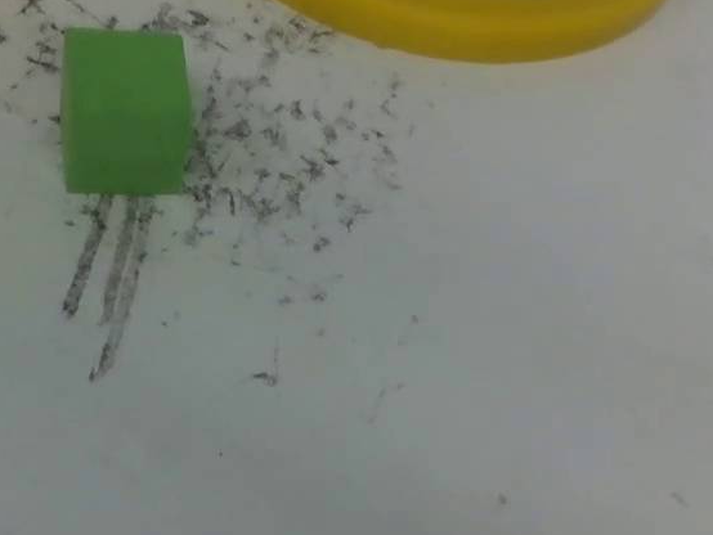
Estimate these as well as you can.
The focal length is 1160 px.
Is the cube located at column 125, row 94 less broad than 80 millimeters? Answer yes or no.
yes
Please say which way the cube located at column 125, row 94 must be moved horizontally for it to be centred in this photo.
right
